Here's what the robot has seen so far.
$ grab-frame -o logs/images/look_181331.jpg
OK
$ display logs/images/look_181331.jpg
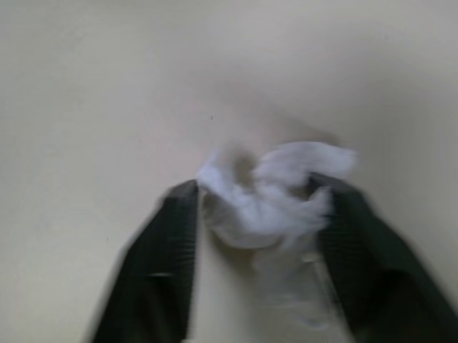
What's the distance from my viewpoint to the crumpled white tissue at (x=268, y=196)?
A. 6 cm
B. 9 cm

B

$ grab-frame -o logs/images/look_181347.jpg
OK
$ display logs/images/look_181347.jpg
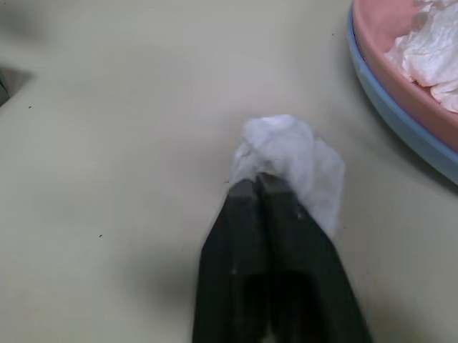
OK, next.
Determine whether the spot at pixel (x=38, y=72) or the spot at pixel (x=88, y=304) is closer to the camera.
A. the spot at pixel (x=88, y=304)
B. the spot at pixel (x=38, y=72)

A

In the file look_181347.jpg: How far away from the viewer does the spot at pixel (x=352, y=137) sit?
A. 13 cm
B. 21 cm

A

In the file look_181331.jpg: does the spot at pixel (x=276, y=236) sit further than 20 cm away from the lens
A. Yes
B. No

B

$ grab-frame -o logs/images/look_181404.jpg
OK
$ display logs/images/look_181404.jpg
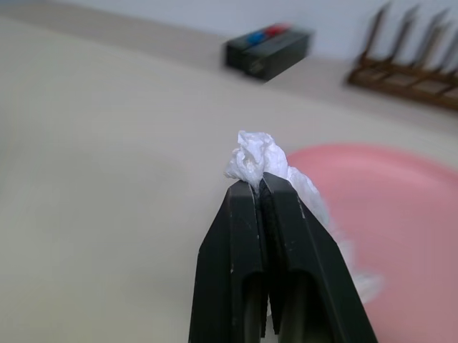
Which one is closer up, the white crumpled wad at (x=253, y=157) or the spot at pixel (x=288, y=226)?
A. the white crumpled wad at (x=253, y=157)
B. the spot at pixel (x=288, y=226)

B

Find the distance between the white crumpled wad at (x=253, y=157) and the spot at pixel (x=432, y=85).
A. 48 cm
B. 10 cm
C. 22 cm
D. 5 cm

A

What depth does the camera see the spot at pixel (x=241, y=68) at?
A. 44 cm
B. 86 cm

A

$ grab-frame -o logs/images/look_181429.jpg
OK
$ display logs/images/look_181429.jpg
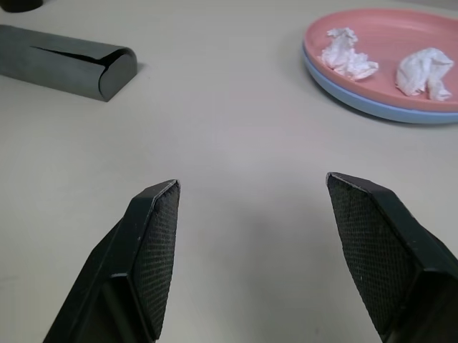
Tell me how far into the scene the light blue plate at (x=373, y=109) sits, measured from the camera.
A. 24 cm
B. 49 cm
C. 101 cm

A

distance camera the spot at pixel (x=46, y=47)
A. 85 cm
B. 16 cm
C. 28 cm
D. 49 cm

C

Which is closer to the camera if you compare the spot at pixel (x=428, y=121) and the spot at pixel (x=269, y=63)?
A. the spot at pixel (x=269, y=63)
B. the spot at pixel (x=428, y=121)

B

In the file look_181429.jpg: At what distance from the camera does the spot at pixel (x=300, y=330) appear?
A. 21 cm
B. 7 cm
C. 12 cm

C

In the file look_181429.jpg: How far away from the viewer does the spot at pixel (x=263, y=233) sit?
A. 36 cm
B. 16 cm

B

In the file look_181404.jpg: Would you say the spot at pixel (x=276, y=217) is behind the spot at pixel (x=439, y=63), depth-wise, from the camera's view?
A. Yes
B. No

B

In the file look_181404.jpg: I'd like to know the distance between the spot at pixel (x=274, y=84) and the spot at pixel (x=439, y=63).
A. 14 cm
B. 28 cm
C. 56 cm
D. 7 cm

B

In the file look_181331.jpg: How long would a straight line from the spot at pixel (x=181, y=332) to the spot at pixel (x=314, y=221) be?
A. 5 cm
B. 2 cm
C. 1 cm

A

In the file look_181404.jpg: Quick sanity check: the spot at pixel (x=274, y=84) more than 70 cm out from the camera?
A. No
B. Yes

A

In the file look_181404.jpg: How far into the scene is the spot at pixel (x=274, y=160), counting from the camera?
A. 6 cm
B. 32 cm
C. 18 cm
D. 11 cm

D

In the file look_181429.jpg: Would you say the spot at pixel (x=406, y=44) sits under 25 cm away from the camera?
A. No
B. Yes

A

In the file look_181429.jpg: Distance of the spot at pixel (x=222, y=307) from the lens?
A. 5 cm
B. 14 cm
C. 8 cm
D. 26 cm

B

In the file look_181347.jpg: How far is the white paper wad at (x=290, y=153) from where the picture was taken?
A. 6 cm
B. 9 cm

B

